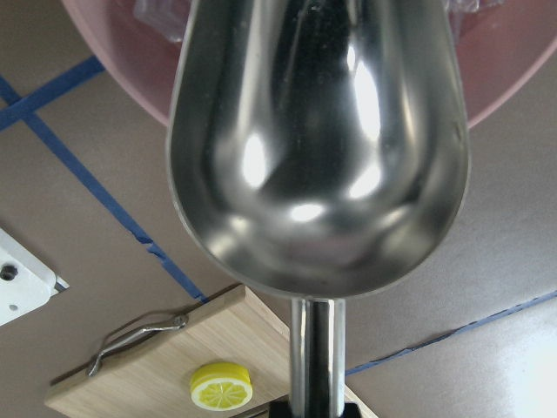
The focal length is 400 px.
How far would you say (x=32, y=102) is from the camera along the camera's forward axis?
0.244 metres

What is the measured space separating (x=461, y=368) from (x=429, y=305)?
0.459 ft

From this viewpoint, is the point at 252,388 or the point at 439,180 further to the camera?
the point at 252,388

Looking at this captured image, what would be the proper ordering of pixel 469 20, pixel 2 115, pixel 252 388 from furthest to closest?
pixel 252 388, pixel 2 115, pixel 469 20

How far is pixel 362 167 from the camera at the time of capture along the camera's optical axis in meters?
0.118

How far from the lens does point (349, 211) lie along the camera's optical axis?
0.388 ft

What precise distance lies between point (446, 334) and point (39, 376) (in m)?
0.419

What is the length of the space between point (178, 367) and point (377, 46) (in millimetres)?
357

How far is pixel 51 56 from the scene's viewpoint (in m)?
0.230

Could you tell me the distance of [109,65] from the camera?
0.475ft

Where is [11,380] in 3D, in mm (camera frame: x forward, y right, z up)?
(393, -263, -170)

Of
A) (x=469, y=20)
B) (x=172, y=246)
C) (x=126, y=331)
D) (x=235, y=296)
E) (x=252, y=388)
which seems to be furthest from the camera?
(x=252, y=388)

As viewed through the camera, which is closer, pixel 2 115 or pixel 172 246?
pixel 2 115

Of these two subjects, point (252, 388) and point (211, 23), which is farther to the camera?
point (252, 388)

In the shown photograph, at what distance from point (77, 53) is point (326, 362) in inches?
8.66

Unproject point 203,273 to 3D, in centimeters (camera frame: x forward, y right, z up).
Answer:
(34.2, -6.5, -5.6)

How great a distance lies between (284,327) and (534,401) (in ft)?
1.374

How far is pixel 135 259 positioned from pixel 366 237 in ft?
0.825

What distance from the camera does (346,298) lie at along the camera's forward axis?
0.114 m

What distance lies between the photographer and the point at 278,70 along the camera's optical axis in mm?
118

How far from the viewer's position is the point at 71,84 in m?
0.240

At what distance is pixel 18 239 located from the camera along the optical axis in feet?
0.982

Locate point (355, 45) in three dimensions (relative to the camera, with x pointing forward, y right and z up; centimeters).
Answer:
(11.7, 2.2, 4.7)
